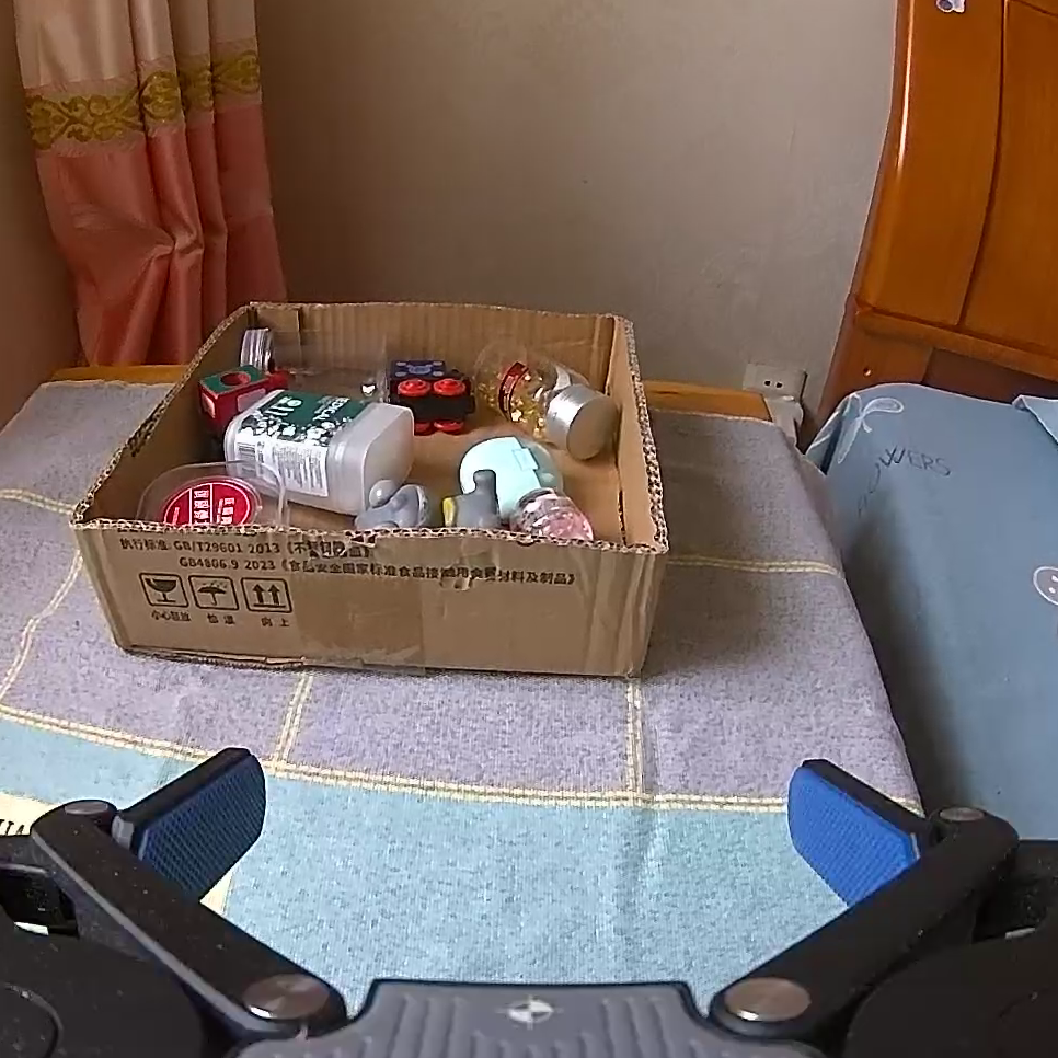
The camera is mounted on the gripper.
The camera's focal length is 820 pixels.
(1) Tallying items from right to left across the image, does the silver cap located at [578, 415] get tallied before the white bottle located at [329, 450]?
Solution: yes
(2) Which would be the incorrect pick if the instruction was 'take the one on the left in this view', the white bottle located at [329, 450] or the silver cap located at [578, 415]?
Solution: the silver cap
